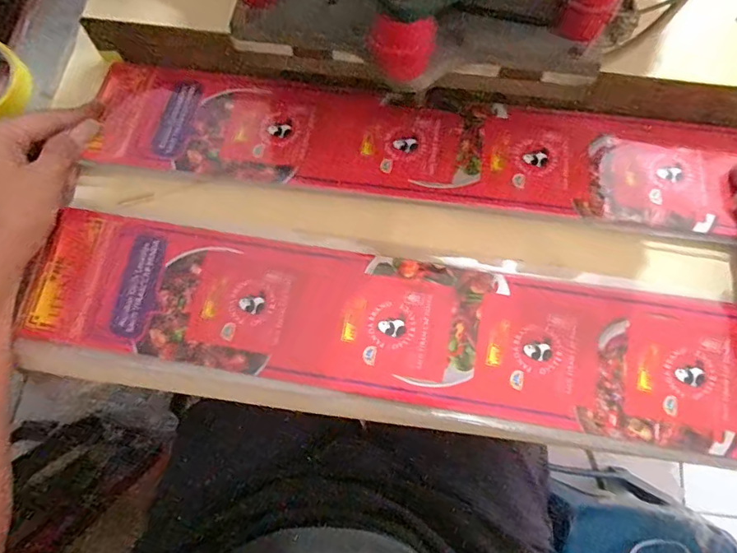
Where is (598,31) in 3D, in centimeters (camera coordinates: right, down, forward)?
(15.4, -16.4, 33.1)

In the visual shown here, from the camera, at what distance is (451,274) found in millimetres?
377

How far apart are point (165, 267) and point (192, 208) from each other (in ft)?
0.174

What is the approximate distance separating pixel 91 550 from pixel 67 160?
302 millimetres

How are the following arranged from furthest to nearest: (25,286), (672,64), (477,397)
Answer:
(672,64) → (25,286) → (477,397)

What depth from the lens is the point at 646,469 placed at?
1098 mm

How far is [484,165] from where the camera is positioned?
406 millimetres

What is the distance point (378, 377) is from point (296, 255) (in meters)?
0.114

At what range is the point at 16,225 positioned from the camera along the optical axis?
355mm

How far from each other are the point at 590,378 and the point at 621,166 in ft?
0.567

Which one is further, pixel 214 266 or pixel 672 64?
pixel 672 64

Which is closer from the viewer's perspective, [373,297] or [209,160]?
[373,297]

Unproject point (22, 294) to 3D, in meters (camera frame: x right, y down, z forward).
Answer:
(-0.265, 0.014, 0.397)

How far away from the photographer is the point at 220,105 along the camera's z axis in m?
0.440

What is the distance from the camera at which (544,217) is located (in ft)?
1.274

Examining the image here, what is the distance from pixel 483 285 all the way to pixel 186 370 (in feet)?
0.749

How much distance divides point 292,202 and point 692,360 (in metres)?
0.322

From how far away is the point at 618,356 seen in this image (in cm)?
35.5

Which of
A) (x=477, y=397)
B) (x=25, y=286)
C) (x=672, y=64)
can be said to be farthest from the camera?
(x=672, y=64)

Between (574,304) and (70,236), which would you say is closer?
(574,304)

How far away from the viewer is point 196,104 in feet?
1.444

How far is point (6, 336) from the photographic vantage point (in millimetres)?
366

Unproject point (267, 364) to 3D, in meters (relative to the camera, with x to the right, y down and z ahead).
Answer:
(-0.074, 0.065, 0.373)
